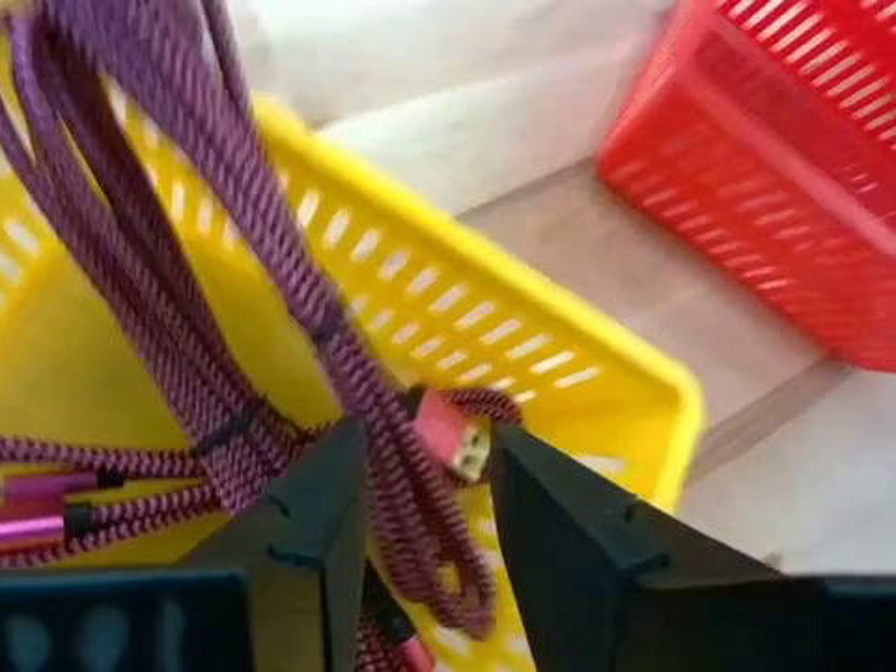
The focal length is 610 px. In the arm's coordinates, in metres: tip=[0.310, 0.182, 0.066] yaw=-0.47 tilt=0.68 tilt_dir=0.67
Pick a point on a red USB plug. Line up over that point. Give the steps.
Red USB plug: at (448, 434)
Where the gripper would land: (403, 454)
Error right in the picture ≈ 0.012 m
Error up in the picture ≈ 0.005 m
Picture right, in the arm's axes = (cos(yaw), sin(yaw)) = (cos(-0.47), sin(-0.47)) = (0.892, -0.453)
Picture up, in the arm's axes = (-sin(yaw), cos(yaw)) = (0.453, 0.892)
Move = error right × picture right + error up × picture up = 0.012 × (0.892, -0.453) + 0.005 × (0.453, 0.892) = (0.013, -0.001) m
New position = tip + move = (0.310, 0.182) + (0.013, -0.001) = (0.323, 0.181) m
Distance to move = √(0.013² + (-0.001)²) = 0.013 m
Lined up to begin with (within 0.02 m)? 0.013 < 0.02, so yes
